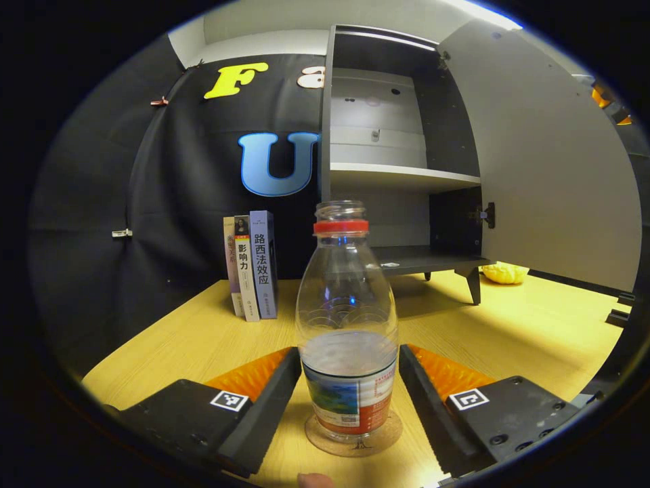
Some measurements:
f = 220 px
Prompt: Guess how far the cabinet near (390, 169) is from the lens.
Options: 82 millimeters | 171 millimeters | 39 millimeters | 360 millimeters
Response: 360 millimeters

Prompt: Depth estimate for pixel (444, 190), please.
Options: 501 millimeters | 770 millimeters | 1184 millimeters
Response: 501 millimeters

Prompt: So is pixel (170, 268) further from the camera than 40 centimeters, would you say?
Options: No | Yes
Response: Yes

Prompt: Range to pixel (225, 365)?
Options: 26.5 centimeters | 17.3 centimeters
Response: 26.5 centimeters

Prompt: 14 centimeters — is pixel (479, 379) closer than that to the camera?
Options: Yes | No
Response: Yes

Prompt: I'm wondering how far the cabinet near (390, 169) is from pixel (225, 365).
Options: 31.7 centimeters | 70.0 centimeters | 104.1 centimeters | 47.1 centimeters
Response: 47.1 centimeters

